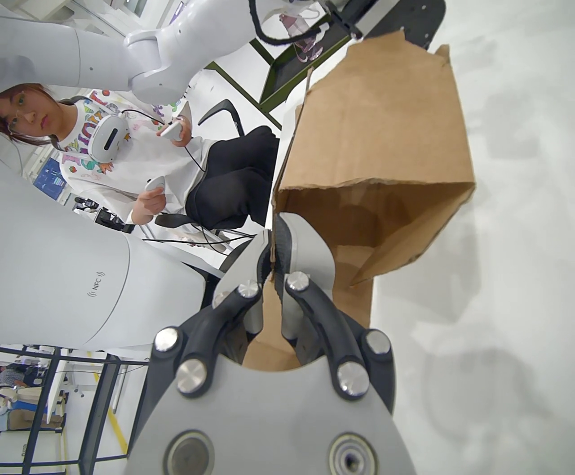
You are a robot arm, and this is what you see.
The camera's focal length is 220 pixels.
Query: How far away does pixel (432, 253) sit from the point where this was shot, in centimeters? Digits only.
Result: 19.0
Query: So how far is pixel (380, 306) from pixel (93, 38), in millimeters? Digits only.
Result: 529
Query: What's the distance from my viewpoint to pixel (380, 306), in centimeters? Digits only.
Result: 20.6
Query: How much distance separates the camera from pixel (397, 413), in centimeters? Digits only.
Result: 16.2
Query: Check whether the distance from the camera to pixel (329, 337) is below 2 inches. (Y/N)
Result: N
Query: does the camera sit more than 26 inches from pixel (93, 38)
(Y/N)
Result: N
